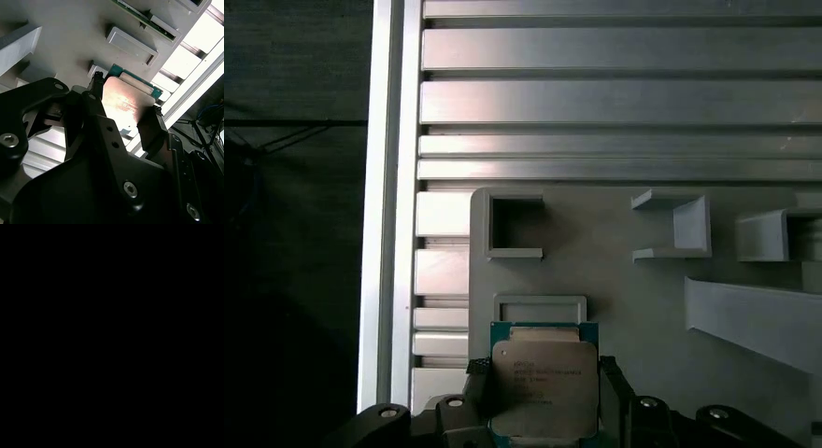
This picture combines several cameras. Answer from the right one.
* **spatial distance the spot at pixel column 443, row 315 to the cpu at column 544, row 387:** 119 millimetres
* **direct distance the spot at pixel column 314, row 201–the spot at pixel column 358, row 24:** 586 millimetres
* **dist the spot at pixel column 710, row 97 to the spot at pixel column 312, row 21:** 1361 millimetres
